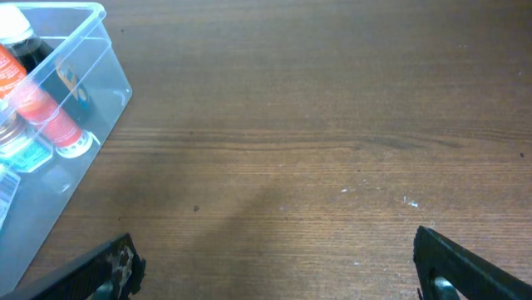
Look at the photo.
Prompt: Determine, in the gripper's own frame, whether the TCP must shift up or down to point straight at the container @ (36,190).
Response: You'd move down.

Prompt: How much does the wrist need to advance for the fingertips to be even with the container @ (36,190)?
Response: Around 0.105 m to go.

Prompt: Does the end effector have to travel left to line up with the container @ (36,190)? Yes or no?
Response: yes

